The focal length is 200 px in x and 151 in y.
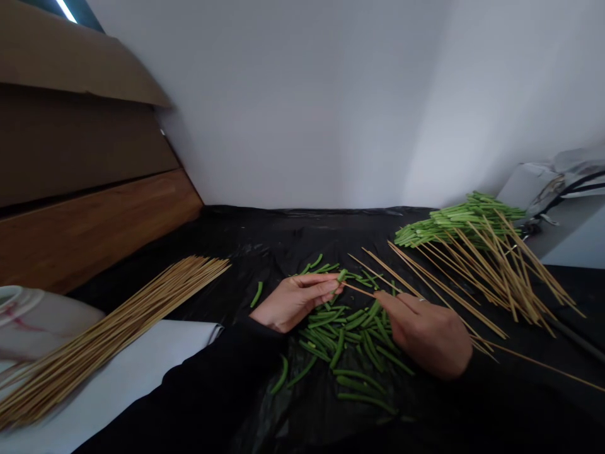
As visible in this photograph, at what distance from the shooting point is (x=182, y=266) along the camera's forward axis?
0.45 meters

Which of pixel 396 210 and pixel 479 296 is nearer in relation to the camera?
pixel 479 296

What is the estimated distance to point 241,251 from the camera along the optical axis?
1.618 feet

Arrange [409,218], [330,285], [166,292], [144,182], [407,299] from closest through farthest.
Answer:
[407,299] → [330,285] → [166,292] → [144,182] → [409,218]

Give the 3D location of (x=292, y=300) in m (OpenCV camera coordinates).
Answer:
(-0.010, 0.124, 0.252)

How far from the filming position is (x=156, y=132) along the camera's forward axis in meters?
0.55

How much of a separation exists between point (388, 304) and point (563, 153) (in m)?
0.56

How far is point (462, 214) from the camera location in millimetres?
371

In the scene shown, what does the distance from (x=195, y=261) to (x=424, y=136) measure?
0.69 meters

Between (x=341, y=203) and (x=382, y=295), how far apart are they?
0.47 m

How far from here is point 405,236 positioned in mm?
448

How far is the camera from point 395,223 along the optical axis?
565 millimetres

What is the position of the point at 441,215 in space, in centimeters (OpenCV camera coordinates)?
(30.6, -3.3, 39.3)

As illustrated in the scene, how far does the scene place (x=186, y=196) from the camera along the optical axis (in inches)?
26.02

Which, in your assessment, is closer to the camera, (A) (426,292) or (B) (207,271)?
(A) (426,292)

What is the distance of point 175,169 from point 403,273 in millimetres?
688

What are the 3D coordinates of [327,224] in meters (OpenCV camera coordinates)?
(0.081, -0.011, 0.586)

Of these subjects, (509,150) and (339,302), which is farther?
(509,150)

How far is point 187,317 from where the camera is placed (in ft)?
1.12

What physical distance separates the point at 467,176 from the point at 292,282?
2.132 feet

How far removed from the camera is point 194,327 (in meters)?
0.30

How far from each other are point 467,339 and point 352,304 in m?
0.16

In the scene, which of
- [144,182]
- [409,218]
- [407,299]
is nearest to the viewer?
[407,299]
